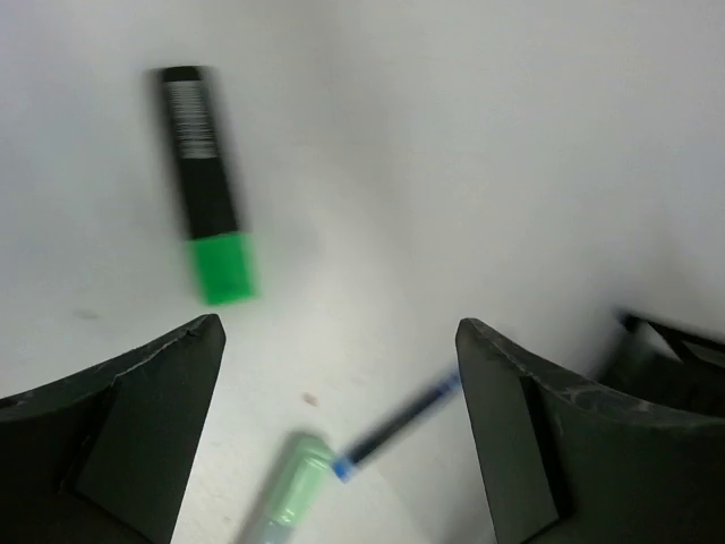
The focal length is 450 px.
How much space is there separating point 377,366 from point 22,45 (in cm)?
21.1

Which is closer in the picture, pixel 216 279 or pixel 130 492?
pixel 130 492

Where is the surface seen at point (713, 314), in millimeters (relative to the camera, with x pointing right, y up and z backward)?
(271, -29, -332)

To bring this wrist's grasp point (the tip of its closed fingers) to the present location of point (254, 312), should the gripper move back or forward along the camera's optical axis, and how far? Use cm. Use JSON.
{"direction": "forward", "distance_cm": 6.8}

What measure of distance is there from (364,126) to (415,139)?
0.093 feet

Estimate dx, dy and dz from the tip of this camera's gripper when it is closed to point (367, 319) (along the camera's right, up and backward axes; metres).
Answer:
(0.013, -0.006, -0.089)

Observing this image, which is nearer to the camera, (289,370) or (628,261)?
(289,370)

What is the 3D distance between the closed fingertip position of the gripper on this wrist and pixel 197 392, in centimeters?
4.8

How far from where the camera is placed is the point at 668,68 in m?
0.27

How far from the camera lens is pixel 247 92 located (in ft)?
0.64

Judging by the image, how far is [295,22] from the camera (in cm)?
19.5

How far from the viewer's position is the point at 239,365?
22.1cm

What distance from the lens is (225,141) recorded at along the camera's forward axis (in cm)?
19.7

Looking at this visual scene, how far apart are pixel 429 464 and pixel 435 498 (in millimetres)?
27

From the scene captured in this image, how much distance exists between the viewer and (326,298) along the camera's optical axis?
22.8 centimetres

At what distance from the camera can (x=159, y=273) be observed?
0.20 m

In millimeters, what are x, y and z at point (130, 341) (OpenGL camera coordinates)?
(-102, -30, -202)

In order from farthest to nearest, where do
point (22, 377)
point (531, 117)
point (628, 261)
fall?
point (628, 261), point (531, 117), point (22, 377)

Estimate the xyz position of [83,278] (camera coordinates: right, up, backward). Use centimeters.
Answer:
(-11.7, -0.1, -19.0)

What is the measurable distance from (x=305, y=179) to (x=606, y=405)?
16.7cm

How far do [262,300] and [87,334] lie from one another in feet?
0.26

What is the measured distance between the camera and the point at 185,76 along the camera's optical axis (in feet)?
0.60

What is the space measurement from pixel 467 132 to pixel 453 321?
105 mm

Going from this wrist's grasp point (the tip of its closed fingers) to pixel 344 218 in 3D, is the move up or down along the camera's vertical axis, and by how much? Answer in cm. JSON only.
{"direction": "up", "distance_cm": 4.6}

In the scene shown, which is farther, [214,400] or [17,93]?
[214,400]

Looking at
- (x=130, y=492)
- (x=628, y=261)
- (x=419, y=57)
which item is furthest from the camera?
(x=628, y=261)

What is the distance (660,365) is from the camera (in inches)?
12.09
